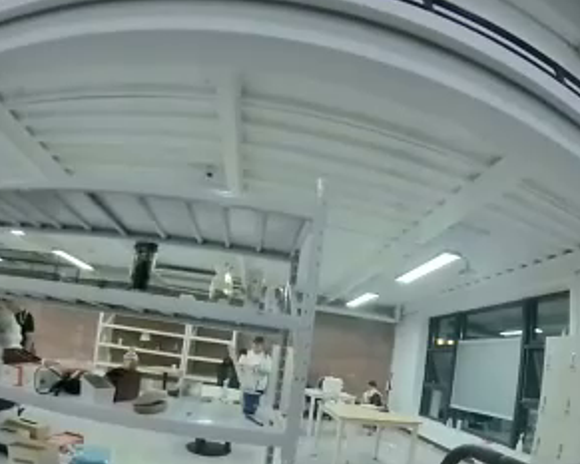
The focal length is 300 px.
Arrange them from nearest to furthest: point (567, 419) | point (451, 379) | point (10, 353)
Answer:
1. point (10, 353)
2. point (567, 419)
3. point (451, 379)

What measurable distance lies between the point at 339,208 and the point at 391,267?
1532 mm

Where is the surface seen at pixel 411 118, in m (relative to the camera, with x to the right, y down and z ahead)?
(0.783, -0.784, 2.000)

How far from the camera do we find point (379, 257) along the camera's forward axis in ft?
13.240

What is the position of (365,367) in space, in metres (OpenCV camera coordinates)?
(1.355, 2.307, 4.786)

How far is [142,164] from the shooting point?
2.843 meters

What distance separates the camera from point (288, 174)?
2.787 m

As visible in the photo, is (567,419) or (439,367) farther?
(439,367)

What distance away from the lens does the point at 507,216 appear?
2.633m

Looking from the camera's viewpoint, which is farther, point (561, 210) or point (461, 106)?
point (561, 210)

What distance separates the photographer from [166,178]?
3.031m

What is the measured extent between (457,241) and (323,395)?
114.45 inches

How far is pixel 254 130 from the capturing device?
92.34 inches

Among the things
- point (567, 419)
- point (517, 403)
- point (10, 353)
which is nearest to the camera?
point (10, 353)

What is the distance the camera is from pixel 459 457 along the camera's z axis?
525mm

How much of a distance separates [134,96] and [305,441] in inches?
179.38

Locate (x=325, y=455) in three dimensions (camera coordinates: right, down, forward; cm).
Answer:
(48.8, 286.6, 316.8)

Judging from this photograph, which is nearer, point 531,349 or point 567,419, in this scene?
point 567,419

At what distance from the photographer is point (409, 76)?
1.434 m

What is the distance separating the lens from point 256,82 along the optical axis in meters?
1.963

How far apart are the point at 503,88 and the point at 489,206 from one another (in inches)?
54.05

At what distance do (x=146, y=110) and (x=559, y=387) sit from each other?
14.209ft

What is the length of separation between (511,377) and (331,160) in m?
3.879
